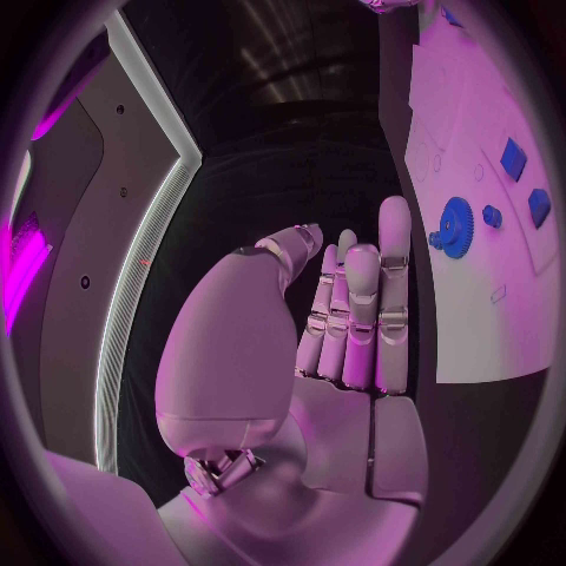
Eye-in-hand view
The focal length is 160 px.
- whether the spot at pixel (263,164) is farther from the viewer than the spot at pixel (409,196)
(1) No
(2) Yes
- (2)
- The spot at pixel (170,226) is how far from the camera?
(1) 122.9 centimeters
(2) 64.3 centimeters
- (1)
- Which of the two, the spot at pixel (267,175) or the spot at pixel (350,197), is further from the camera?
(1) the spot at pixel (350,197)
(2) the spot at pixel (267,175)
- (2)
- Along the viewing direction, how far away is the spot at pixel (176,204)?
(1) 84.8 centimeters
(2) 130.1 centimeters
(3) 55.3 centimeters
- (2)
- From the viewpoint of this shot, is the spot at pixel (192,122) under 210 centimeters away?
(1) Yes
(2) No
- (1)
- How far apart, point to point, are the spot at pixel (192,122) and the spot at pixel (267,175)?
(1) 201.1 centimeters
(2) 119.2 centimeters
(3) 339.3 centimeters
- (2)
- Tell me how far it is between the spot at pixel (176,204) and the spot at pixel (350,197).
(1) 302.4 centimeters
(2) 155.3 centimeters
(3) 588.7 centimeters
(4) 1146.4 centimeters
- (2)
